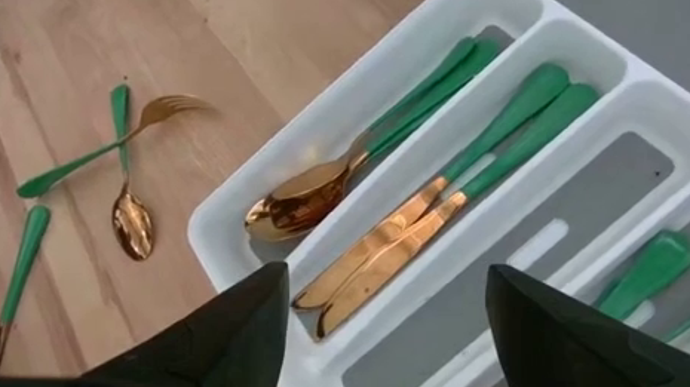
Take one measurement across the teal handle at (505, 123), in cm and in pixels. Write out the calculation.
Real size ≈ 9.8 cm
Edge pixels: (448, 181), (560, 69)
Apparent size = sqrt((560 - 448)^2 + (181 - 69)^2) = 158 px
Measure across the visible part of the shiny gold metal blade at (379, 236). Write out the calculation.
Real size ≈ 12.5 cm
Edge pixels: (301, 308), (443, 178)
Apparent size = sqrt((443 - 301)^2 + (308 - 178)^2) = 193 px
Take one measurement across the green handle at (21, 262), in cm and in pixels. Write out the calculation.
Real size ≈ 10.3 cm
Edge pixels: (0, 323), (42, 206)
Apparent size = sqrt((42 - 0)^2 + (323 - 206)^2) = 124 px
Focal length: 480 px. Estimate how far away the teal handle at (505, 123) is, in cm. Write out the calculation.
Distance from the camera = focal length * real size / apparent size = 480 * 9.8 / 158 = 29.8 cm
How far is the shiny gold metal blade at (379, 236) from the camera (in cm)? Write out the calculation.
Distance from the camera = focal length * real size / apparent size = 480 * 12.5 / 193 = 31.1 cm
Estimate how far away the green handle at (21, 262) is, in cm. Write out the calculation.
Distance from the camera = focal length * real size / apparent size = 480 * 10.3 / 124 = 39.9 cm
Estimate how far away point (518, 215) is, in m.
0.287
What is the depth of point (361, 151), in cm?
32.2
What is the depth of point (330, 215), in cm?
29.9
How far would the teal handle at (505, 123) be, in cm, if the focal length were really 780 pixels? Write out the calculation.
Distance from the camera = focal length * real size / apparent size = 780 * 9.8 / 158 = 48.4 cm
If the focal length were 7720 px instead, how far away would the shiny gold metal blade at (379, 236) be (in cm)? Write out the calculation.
Distance from the camera = focal length * real size / apparent size = 7720 * 12.5 / 193 = 500.0 cm
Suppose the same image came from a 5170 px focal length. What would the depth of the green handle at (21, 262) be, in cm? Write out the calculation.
Distance from the camera = focal length * real size / apparent size = 5170 * 10.3 / 124 = 429.4 cm
